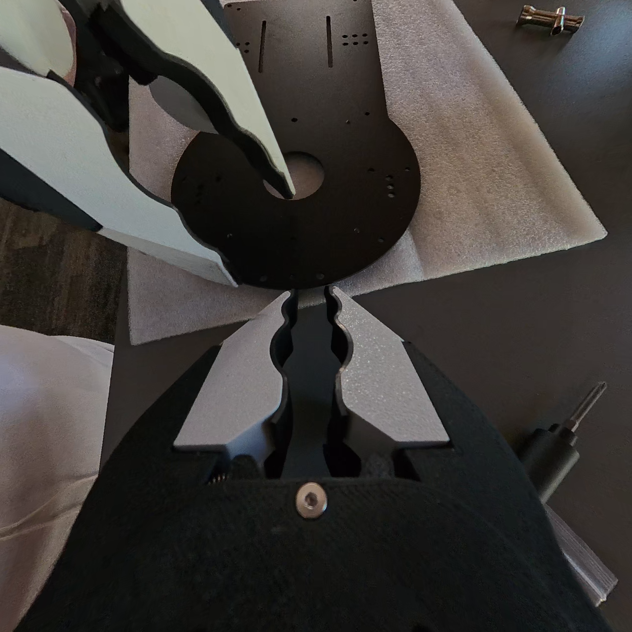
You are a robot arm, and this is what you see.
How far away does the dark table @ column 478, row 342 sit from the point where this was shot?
14.3 cm.
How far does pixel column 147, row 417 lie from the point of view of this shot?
7.0 cm.
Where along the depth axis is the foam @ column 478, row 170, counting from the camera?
17.4 cm.
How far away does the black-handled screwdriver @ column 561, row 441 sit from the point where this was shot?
11.5 cm.
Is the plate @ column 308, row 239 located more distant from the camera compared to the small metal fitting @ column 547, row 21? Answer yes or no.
No.
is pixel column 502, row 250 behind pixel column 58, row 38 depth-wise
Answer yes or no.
Yes.
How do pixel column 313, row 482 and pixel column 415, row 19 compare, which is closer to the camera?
Pixel column 313, row 482.
